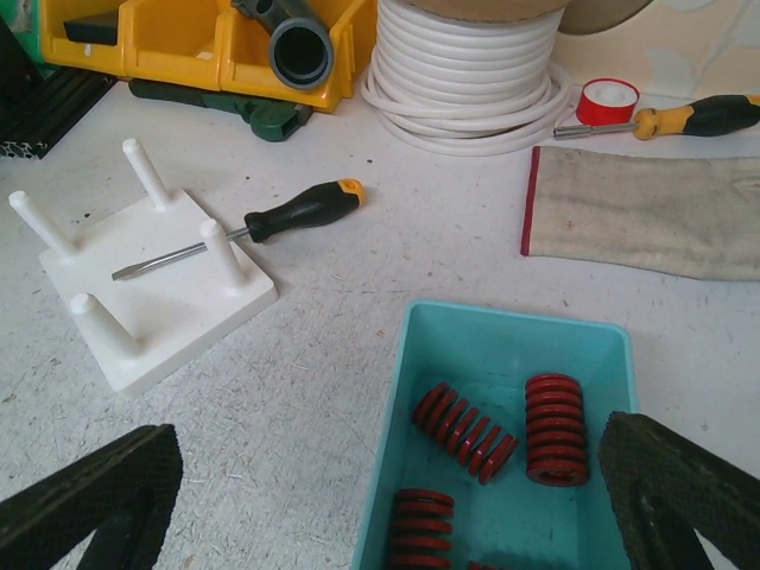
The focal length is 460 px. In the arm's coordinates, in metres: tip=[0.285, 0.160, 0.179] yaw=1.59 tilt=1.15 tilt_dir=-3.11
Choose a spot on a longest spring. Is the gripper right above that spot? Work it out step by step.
Longest spring: at (418, 543)
Going straight down, the gripper lands at: (393, 559)
Gap right in the picture ≈ 0.011 m
Gap up in the picture ≈ 0.006 m
Picture right, in the arm's axes = (cos(yaw), sin(yaw)) = (cos(1.59), sin(1.59)) = (-0.019, 1.000)
Picture up, in the arm's axes = (-sin(yaw), cos(yaw)) = (-1.000, -0.019)
Move = gap right · picture right + gap up · picture up = 0.011 · (-0.019, 1.000) + 0.006 · (-1.000, -0.019) = (-0.006, 0.011) m
New position = tip + move = (0.285, 0.160) + (-0.006, 0.011) = (0.279, 0.171) m
Distance to move = √((-0.006)² + 0.011²) = 0.013 m
Lined up (within 0.02 m)? 0.013 < 0.02, so yes
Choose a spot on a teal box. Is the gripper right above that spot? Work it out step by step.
Teal box: at (515, 523)
Going straight down, the gripper lands at: (393, 559)
Gap right in the picture ≈ 0.062 m
Gap up in the picture ≈ 0.019 m
Picture right, in the arm's axes = (cos(yaw), sin(yaw)) = (cos(1.59), sin(1.59)) = (-0.019, 1.000)
Picture up, in the arm's axes = (-sin(yaw), cos(yaw)) = (-1.000, -0.019)
Move = gap right · picture right + gap up · picture up = 0.062 · (-0.019, 1.000) + 0.019 · (-1.000, -0.019) = (-0.020, 0.062) m
New position = tip + move = (0.285, 0.160) + (-0.020, 0.062) = (0.265, 0.222) m
Distance to move = √((-0.020)² + 0.062²) = 0.065 m
Lined up (within 0.02 m)? 0.065 ≥ 0.02, so no
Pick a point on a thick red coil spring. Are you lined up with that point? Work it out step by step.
Thick red coil spring: at (444, 418)
Going straight down, the gripper lands at: (393, 559)
Gap right in the picture ≈ 0.027 m
Gap up in the picture ≈ 0.063 m
Picture right, in the arm's axes = (cos(yaw), sin(yaw)) = (cos(1.59), sin(1.59)) = (-0.019, 1.000)
Picture up, in the arm's axes = (-sin(yaw), cos(yaw)) = (-1.000, -0.019)
Move = gap right · picture right + gap up · picture up = 0.027 · (-0.019, 1.000) + 0.063 · (-1.000, -0.019) = (-0.064, 0.026) m
New position = tip + move = (0.285, 0.160) + (-0.064, 0.026) = (0.221, 0.186) m
Distance to move = √((-0.064)² + 0.026²) = 0.069 m
Lined up (within 0.02 m)? 0.069 ≥ 0.02, so no
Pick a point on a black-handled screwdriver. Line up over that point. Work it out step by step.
Black-handled screwdriver: at (325, 202)
Going straight down, the gripper lands at: (393, 559)
Gap right in the picture ≈ -0.049 m
Gap up in the picture ≈ 0.234 m
Picture right, in the arm's axes = (cos(yaw), sin(yaw)) = (cos(1.59), sin(1.59)) = (-0.019, 1.000)
Picture up, in the arm's axes = (-sin(yaw), cos(yaw)) = (-1.000, -0.019)
Move = gap right · picture right + gap up · picture up = -0.049 · (-0.019, 1.000) + 0.234 · (-1.000, -0.019) = (-0.233, -0.053) m
New position = tip + move = (0.285, 0.160) + (-0.233, -0.053) = (0.052, 0.107) m
Distance to move = √((-0.233)² + (-0.053)²) = 0.239 m
Lined up already (within 0.02 m)? 0.239 ≥ 0.02, so no
